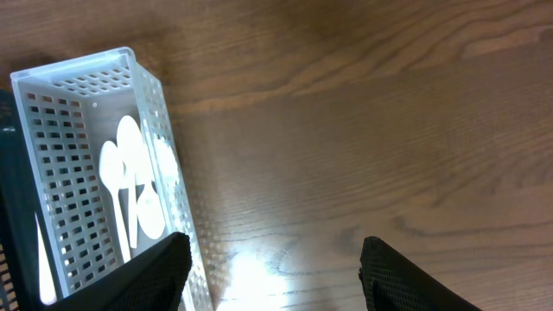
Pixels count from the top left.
Measured left/right from the fingertips, the spoon handle at (122,232) sits 19.7 cm to the left.
In the gripper's forward direction, the gap from the tips to the white container at (78,93) measures 26.4 cm.
The z-distance from the camera to the spoon handle at (122,232) is 35.8 cm.
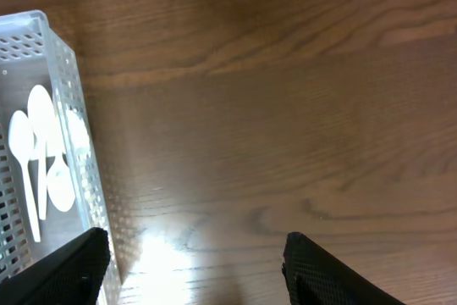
Measured left/right from the fingertips, the spoon handle at (29,193) sits 21.2 cm to the left.
In the gripper's forward direction, the gap from the tips to the spoon handle at (29,193) measures 22.0 cm.
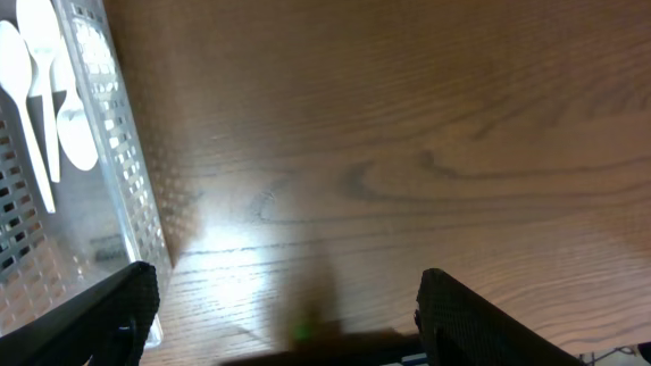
Measured left/right from the fingertips, the white spoon at (11,60) sits 23.0 cm to the left.
In the gripper's forward direction, the gap from the tips to the white spoon at (11,60) measures 23.8 cm.
